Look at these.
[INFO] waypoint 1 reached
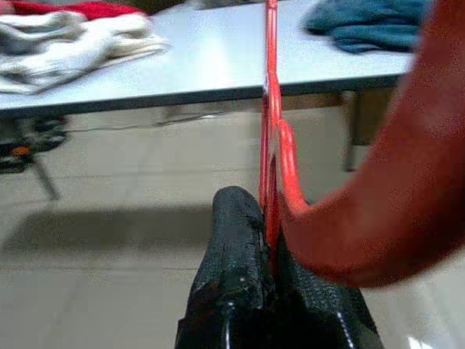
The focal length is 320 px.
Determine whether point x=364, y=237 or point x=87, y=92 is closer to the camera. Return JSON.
{"value": "point x=364, y=237"}
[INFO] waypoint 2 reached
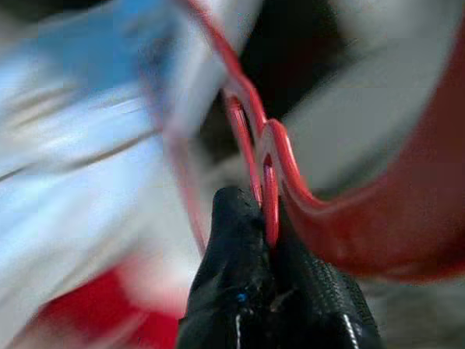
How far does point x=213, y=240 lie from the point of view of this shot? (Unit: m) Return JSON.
{"value_m": 0.068}
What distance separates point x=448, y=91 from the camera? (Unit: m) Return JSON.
{"value_m": 0.061}
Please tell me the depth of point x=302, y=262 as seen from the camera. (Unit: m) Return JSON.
{"value_m": 0.067}
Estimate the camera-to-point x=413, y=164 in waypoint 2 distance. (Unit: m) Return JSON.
{"value_m": 0.065}
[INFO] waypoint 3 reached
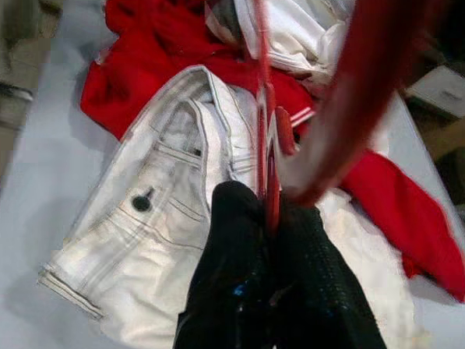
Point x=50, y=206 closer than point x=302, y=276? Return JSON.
{"value": false}
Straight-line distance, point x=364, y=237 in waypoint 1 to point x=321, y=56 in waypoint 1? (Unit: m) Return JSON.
{"value_m": 0.444}
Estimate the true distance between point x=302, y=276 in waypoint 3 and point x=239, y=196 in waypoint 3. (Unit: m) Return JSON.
{"value_m": 0.029}
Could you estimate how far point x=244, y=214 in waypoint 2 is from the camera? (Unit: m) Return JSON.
{"value_m": 0.074}
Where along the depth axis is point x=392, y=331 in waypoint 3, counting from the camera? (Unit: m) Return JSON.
{"value_m": 0.304}
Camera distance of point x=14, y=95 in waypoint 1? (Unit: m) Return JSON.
{"value_m": 0.482}
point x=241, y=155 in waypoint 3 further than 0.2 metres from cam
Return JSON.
{"value": true}
